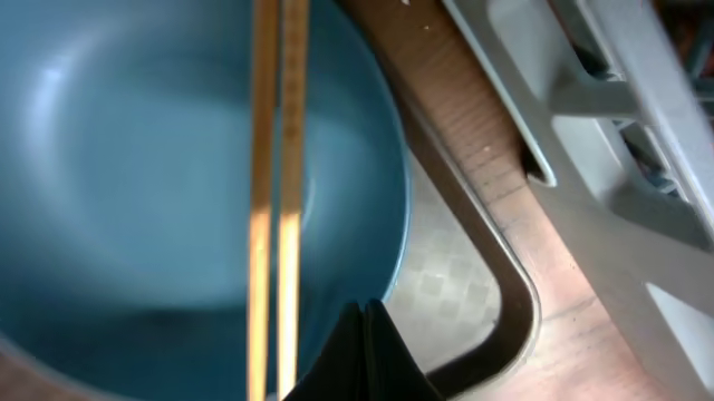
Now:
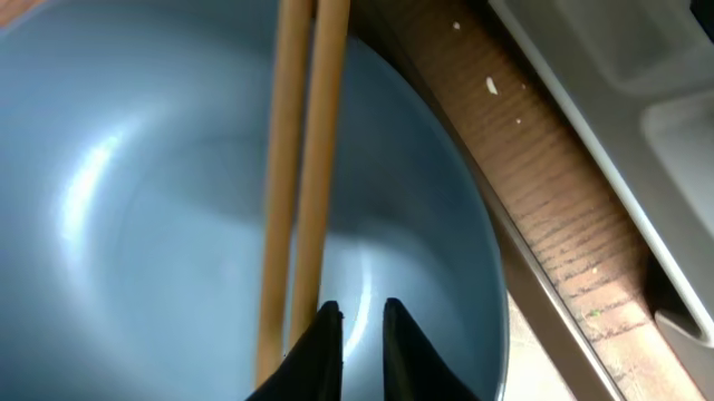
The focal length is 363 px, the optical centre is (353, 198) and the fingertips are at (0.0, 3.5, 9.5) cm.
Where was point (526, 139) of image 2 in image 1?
[434, 43]
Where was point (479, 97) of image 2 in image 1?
[394, 8]
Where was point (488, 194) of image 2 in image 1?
[403, 94]
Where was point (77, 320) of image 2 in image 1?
[57, 231]
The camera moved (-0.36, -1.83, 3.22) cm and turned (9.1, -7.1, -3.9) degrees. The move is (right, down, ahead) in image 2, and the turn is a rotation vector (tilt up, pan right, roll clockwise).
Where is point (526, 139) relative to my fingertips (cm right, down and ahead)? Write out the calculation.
In image 1: (434, 43)
Lens distortion: small
Without the rotation = (434, 43) rotated by (-9.1, 7.1, 3.9) degrees = (486, 110)
Shift in x = 486 - 526 = -40 px
Pixels from centre = 486 - 353 = 133 px
Depth = (focal length * move right - pixels from centre * move ahead) / shift = (363 * (-0.36) - 133 * 3.22) / (-40) = (-130.68 - 428.26) / (-40) = -558.94 / (-40) = 14.0 cm
Right of the camera = (x - centre x) * depth / focal length = (526 - 353) * 14.0 / 363 = 6.7 cm
Down from the camera = (y - centre y) * depth / focal length = (139 - 198) * 14.0 / 363 = -2.3 cm
Offset = (right, down, depth) - fingertips = (6.7, -2.3, 14.0) - (0.0, 3.5, 9.5) = (6.7, -5.8, 4.5) cm
Would the fingertips close on that exact spot? no
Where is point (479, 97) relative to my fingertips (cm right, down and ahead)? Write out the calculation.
In image 1: (394, 8)
Lens distortion: small
Without the rotation = (394, 8) rotated by (-9.1, 7.1, 3.9) degrees = (447, 77)
Shift in x = 447 - 479 = -32 px
Pixels from centre = 447 - 353 = 94 px
Depth = (focal length * move right - pixels from centre * move ahead) / shift = (363 * (-0.36) - 94 * 3.22) / (-32) = (-130.68 - 302.68) / (-32) = -433.36 / (-32) = 13.5 cm
Right of the camera = (x - centre x) * depth / focal length = (479 - 353) * 13.5 / 363 = 4.7 cm
Down from the camera = (y - centre y) * depth / focal length = (97 - 198) * 13.5 / 363 = -3.8 cm
Offset = (right, down, depth) - fingertips = (4.7, -3.8, 13.5) - (0.0, 3.5, 9.5) = (4.7, -7.3, 4.0) cm
Would the fingertips close on that exact spot? no
